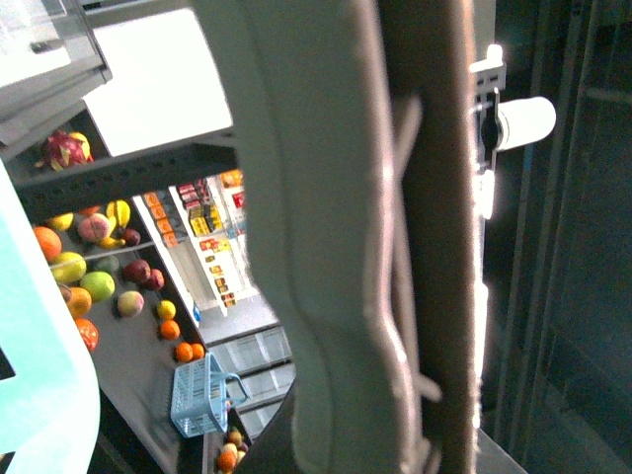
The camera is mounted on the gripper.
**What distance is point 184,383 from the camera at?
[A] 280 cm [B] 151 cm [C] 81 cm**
[B]

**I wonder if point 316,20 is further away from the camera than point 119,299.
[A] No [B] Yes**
[A]

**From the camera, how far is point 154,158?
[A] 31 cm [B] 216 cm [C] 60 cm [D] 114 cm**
[C]

